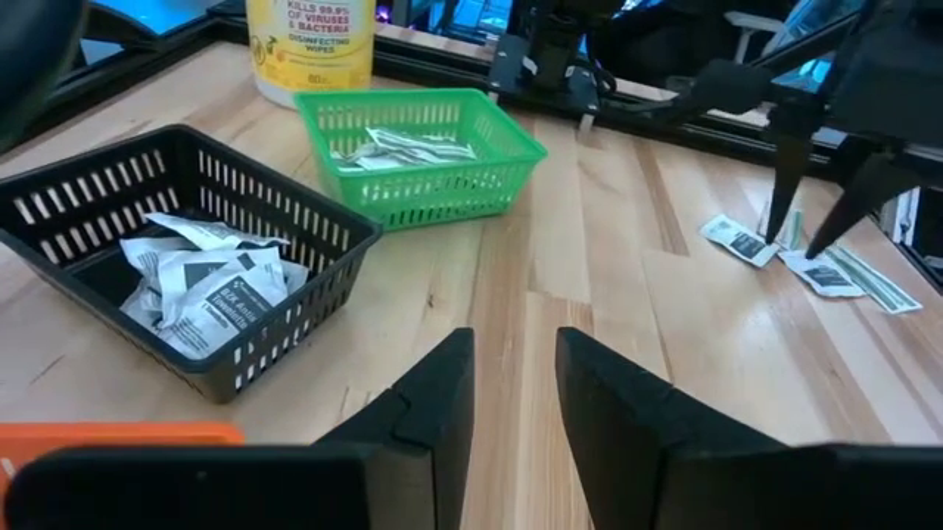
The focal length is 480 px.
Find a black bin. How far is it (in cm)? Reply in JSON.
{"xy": [77, 203], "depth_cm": 25.3}
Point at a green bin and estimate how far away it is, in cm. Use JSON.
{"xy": [417, 196], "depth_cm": 31.9}
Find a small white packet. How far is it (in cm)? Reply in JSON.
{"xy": [819, 271], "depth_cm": 39.7}
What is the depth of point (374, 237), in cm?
24.4
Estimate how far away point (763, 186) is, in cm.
51.3
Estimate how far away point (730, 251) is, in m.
0.400
